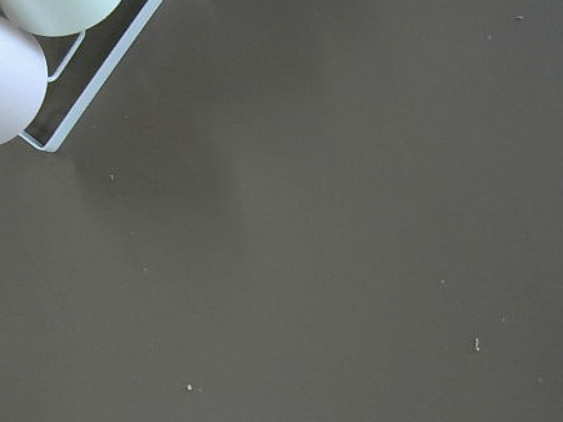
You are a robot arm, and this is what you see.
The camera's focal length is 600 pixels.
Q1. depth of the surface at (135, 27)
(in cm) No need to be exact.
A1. 41 centimeters

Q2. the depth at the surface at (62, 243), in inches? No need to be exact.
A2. 16 inches

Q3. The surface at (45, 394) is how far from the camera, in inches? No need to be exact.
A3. 16 inches

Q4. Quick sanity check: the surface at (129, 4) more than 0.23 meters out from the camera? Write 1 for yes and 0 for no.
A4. 1

